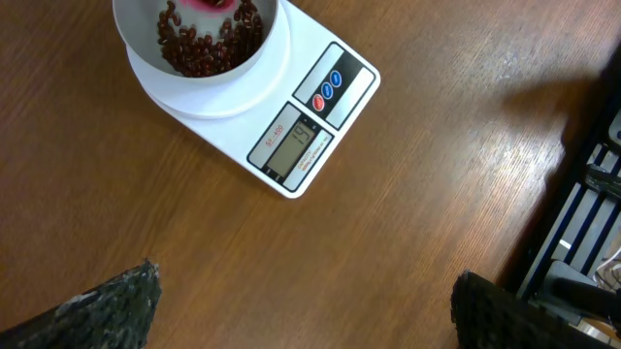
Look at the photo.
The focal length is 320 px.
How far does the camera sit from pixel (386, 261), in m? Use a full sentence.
From where the picture was taken, pixel (386, 261) is about 0.315 metres away.
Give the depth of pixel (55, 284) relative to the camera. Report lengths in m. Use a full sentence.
Relative to the camera, pixel (55, 284) sits at a depth of 0.293 metres.
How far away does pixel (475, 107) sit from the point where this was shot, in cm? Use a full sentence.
The range from the camera to pixel (475, 107) is 33.1 centimetres.
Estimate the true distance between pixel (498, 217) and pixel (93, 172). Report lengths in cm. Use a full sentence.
A straight line from pixel (498, 217) to pixel (93, 172) would be 40.8 centimetres long.
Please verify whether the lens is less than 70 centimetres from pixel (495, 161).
Yes
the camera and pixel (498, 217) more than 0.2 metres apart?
Yes
